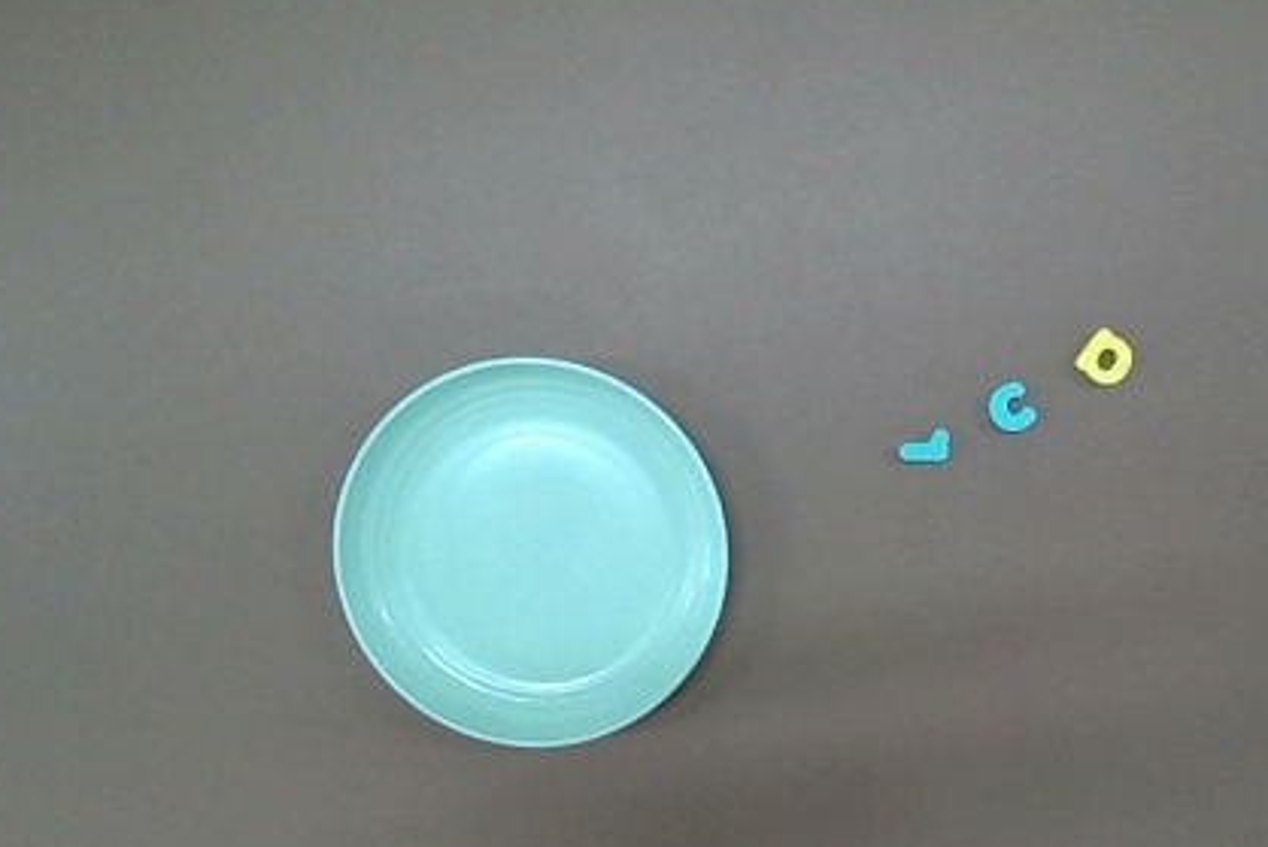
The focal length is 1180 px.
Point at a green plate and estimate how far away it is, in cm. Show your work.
Location: (529, 514)
Opposite edges: (335, 552), (726, 552)
Apparent size = 726 − 335 = 391 px
Real size ≈ 19.8 cm
Depth = focal length × real size ÷ apparent size = 1180 × 19.8 ÷ 391 = 59.8 cm
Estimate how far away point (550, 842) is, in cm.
63.6
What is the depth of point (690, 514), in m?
0.60
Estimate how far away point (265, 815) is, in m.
0.63
